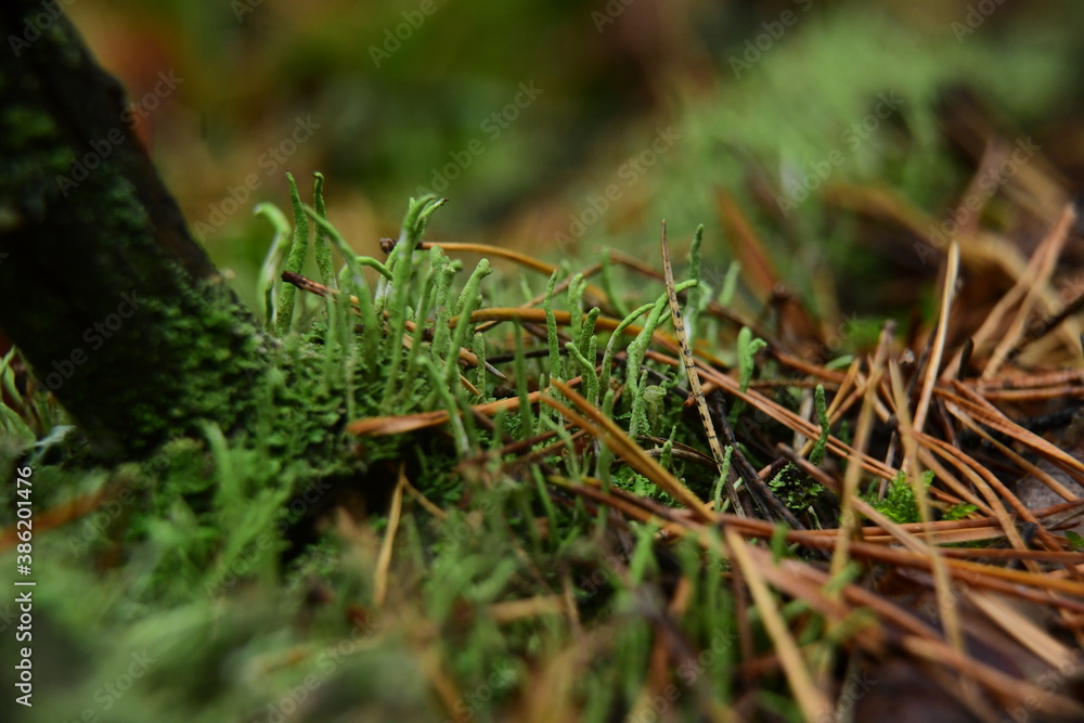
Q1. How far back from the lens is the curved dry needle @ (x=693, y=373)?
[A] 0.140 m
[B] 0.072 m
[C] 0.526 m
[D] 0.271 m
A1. A

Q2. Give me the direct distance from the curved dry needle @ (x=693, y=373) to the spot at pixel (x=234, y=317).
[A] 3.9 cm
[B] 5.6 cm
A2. B

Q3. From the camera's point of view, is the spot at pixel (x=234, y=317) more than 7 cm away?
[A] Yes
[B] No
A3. A

